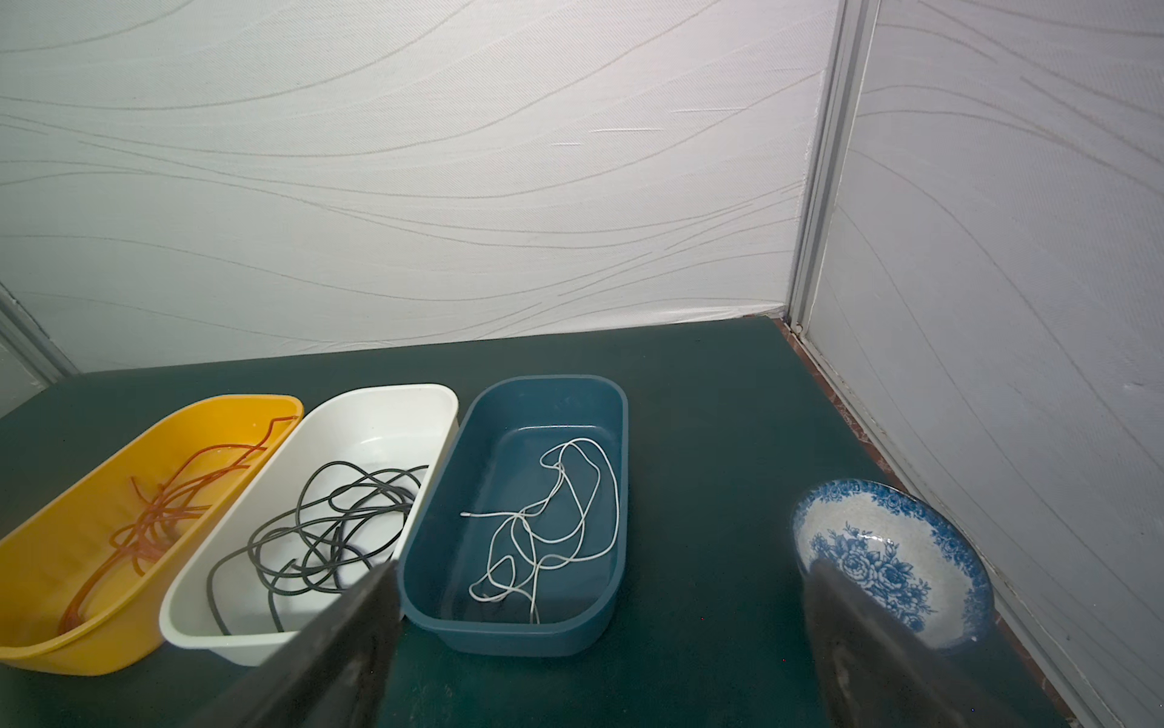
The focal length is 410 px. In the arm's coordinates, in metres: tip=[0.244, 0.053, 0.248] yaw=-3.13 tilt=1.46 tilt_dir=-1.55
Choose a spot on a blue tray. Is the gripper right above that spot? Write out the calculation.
Blue tray: pixel (541, 636)
Where the gripper would land: below the picture
Error right in the picture ≈ -0.049 m
Error up in the picture ≈ 0.069 m
Picture right, in the arm's axes = (cos(yaw), sin(yaw)) = (cos(-3.13), sin(-3.13)) = (-1.000, -0.012)
Picture up, in the arm's axes = (-sin(yaw), cos(yaw)) = (0.012, -1.000)
Move = error right * picture right + error up * picture up = -0.049 * (-1.000, -0.012) + 0.069 * (0.012, -1.000) = (0.050, -0.068) m
Goal = tip + move = (0.244, 0.053) + (0.050, -0.068) = (0.294, -0.015) m
Length of the move = sqrt(0.050^2 + (-0.068)^2) = 0.084 m
Lined up (within 0.02 m)? 0.084 >= 0.02, so no
